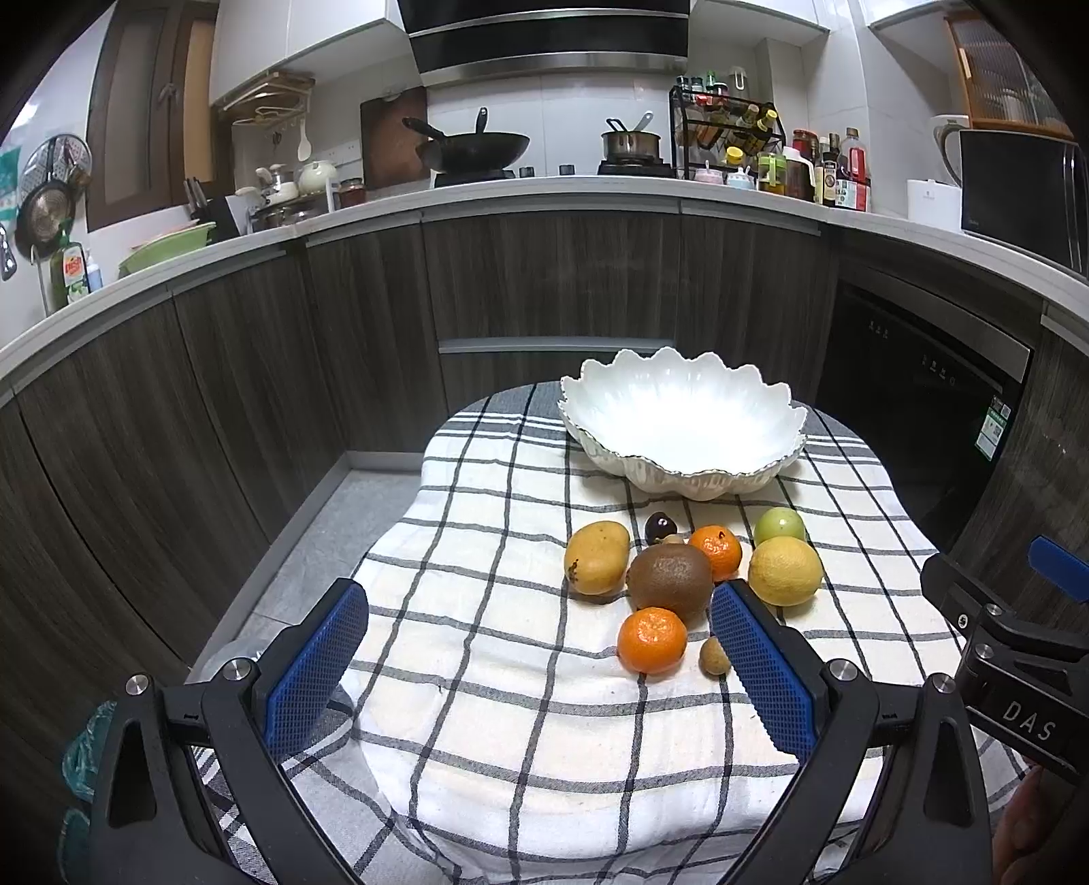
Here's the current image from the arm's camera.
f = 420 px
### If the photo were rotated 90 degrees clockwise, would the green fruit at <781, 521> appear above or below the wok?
below

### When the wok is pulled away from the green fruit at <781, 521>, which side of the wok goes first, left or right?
left

